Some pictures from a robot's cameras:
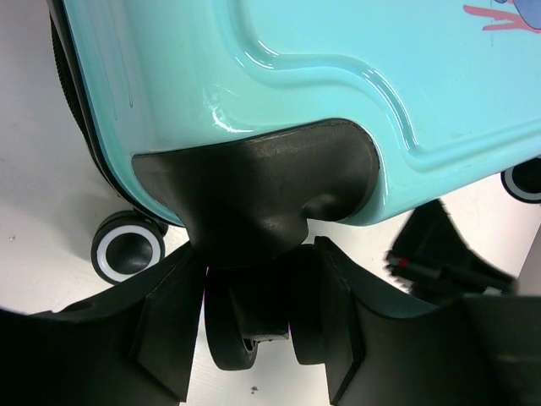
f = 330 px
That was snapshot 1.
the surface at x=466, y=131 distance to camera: 14.5 centimeters.
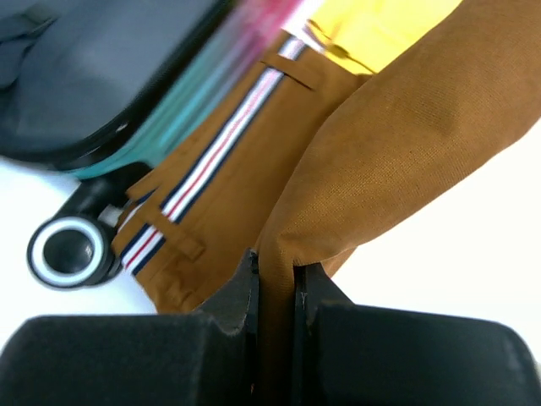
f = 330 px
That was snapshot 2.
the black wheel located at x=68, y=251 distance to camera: 23.1 centimeters.
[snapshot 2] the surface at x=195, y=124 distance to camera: 25.3 centimeters.
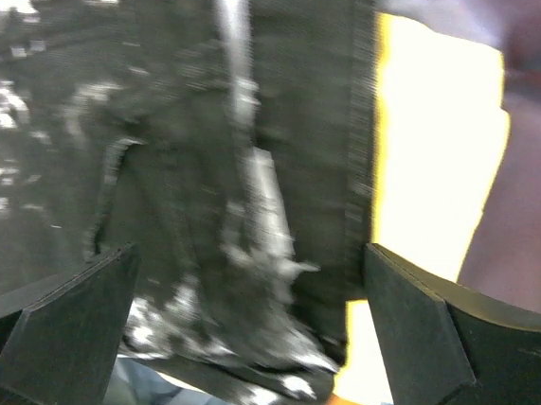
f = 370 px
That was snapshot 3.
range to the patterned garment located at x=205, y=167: 16.7 centimeters.
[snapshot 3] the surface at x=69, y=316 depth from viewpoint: 9.7 centimeters.
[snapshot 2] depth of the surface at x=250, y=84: 26.2 centimeters.
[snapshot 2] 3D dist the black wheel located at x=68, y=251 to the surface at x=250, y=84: 18.2 centimeters.
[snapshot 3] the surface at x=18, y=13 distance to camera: 18.4 centimeters.
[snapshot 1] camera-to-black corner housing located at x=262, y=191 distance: 10.5 centimeters.
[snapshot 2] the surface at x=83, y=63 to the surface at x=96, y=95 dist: 3.2 centimeters.
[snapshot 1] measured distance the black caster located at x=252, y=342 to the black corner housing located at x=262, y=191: 7.2 centimeters.
